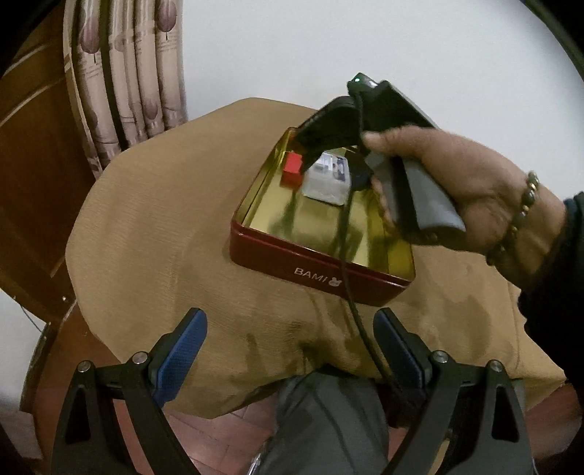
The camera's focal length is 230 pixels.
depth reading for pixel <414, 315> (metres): 0.222
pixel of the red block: <292, 173>
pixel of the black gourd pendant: can't see any black gourd pendant
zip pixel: not visible
